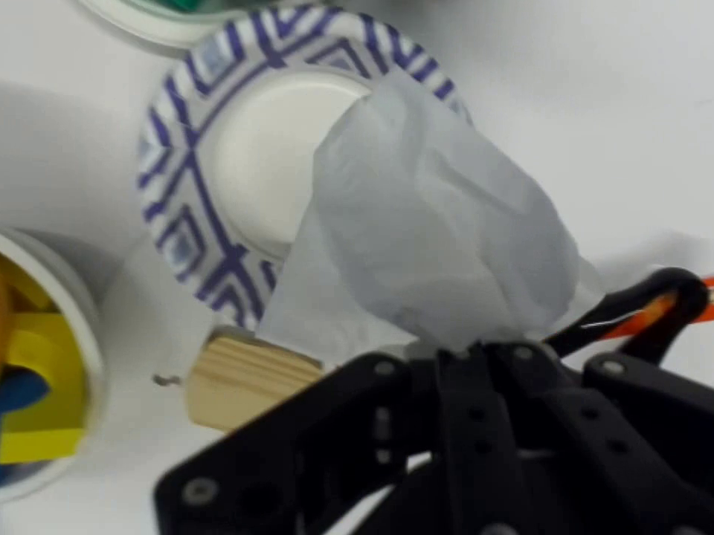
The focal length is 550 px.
**Question:** Between the point at (131, 224) and the point at (82, 351), what's closest to the camera?
**Answer:** the point at (82, 351)

**Question:** Depth estimate for the point at (228, 472), please. Give it in m.
**Answer:** roughly 0.089 meters

**Question:** Estimate the distance between the camera and the point at (430, 467). Give it in m.
**Answer:** roughly 0.094 meters

**Question:** What's the distance to the point at (82, 173) from the camera position (m)?
**Answer:** roughly 0.272 meters

**Question:** How do the point at (509, 267) and the point at (169, 443) compare, which is closer to the camera?
**Answer:** the point at (509, 267)

**Question:** How far is the point at (509, 267) from the point at (82, 173) (m)?
**Answer:** roughly 0.225 meters

